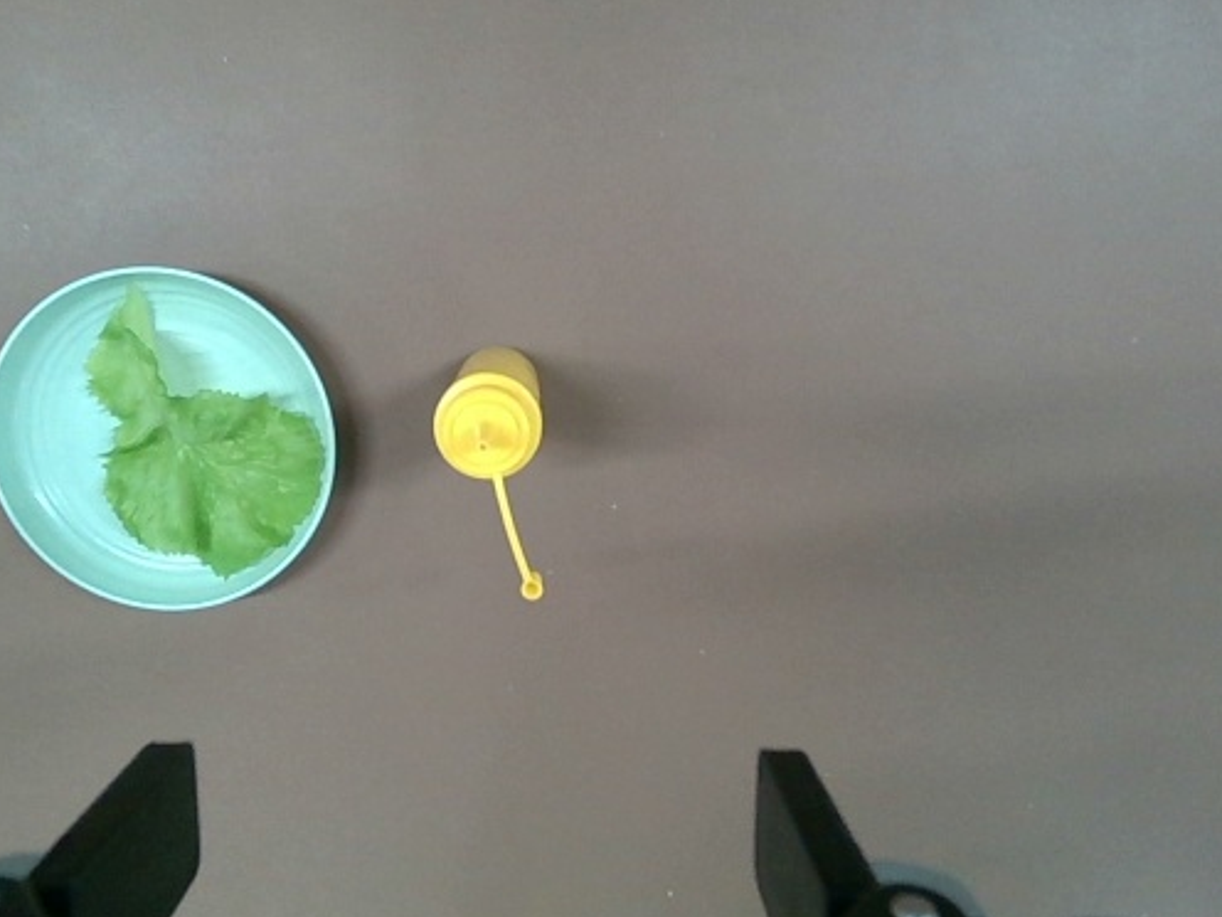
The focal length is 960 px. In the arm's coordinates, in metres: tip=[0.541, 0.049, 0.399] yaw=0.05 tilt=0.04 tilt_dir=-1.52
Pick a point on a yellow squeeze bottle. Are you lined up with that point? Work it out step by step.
Yellow squeeze bottle: at (489, 412)
Spot straight below the gripper: (517, 466)
Gap right in the image ≈ -0.012 m
Gap up in the image ≈ 0.025 m
Image right, in the arm's axes = (cos(yaw), sin(yaw)) = (cos(0.05), sin(0.05)) = (0.999, 0.050)
Image up, in the arm's axes = (-sin(yaw), cos(yaw)) = (-0.050, 0.999)
Move = gap right × image right + gap up × image up = -0.012 × (0.999, 0.050) + 0.025 × (-0.050, 0.999) = (-0.013, 0.024) m
Target = tip + move = (0.541, 0.049) + (-0.013, 0.024) = (0.528, 0.073) m
Length of the move = √((-0.013)² + 0.024²) = 0.027 m
Lined up (within 0.02 m)? 0.027 ≥ 0.02, so no
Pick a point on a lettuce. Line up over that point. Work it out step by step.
Lettuce: at (210, 469)
Spot straight below the gripper: (517, 466)
Gap right in the image ≈ -0.181 m
Gap up in the image ≈ -0.027 m
Image right, in the arm's axes = (cos(yaw), sin(yaw)) = (cos(0.05), sin(0.05)) = (0.999, 0.050)
Image up, in the arm's axes = (-sin(yaw), cos(yaw)) = (-0.050, 0.999)
Move = gap right × image right + gap up × image up = -0.181 × (0.999, 0.050) + (-0.027) × (-0.050, 0.999) = (-0.179, -0.036) m
Target = tip + move = (0.541, 0.049) + (-0.179, -0.036) = (0.362, 0.013) m
Length of the move = √((-0.179)² + (-0.036)²) = 0.183 m
Lined up already (within 0.02 m)? 0.183 ≥ 0.02, so no
